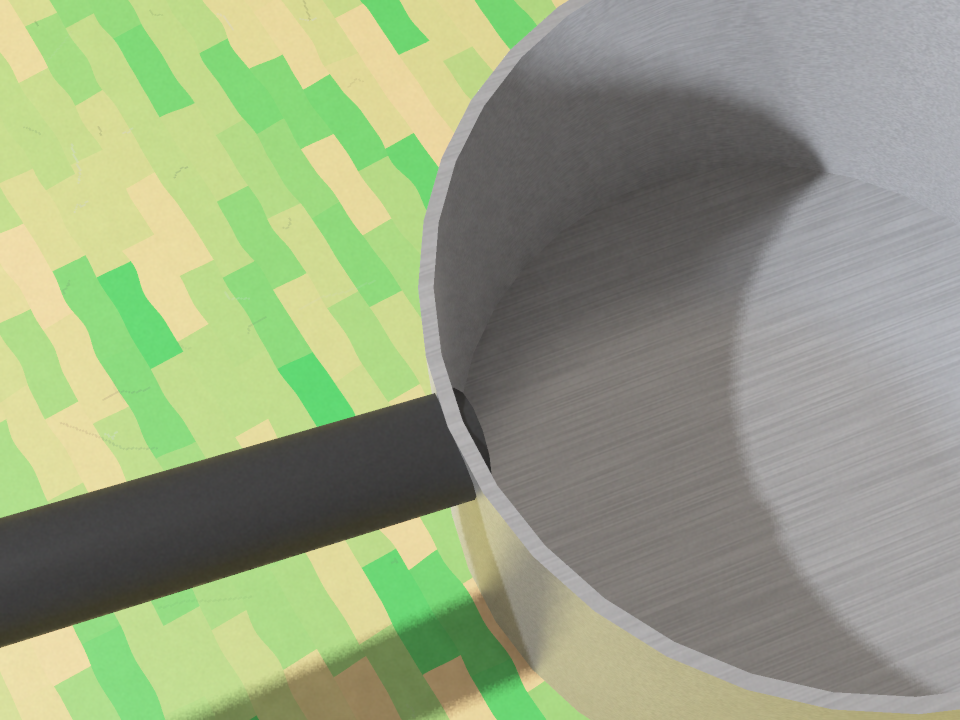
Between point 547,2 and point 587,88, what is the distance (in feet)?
0.312

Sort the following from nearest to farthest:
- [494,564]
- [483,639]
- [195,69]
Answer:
[494,564], [483,639], [195,69]

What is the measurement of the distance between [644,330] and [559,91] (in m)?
0.075

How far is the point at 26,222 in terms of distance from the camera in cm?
42.5

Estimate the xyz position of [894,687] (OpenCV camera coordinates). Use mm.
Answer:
(95, 75, 368)

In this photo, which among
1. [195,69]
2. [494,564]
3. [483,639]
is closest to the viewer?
[494,564]

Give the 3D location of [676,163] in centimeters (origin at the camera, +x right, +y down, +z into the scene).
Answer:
(5.1, -5.1, 41.8)

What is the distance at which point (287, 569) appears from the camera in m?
0.385

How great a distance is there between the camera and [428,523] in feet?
1.278

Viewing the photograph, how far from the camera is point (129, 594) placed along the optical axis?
0.281 m

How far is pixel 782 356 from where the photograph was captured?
0.403 m

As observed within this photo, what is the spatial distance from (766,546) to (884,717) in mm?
104

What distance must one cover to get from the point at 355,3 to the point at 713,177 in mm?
114

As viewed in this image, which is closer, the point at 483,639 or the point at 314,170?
the point at 483,639

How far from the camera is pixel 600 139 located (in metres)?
0.391

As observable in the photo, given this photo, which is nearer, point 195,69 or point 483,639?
point 483,639

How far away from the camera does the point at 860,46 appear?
14.80 inches

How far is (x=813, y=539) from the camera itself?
0.383 metres

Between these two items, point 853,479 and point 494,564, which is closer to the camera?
point 494,564

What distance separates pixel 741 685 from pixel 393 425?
78mm

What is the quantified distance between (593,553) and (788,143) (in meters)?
0.120

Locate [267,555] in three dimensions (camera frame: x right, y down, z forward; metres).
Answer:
(-0.038, 0.035, 0.290)

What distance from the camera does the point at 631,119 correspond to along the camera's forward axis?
1.281ft
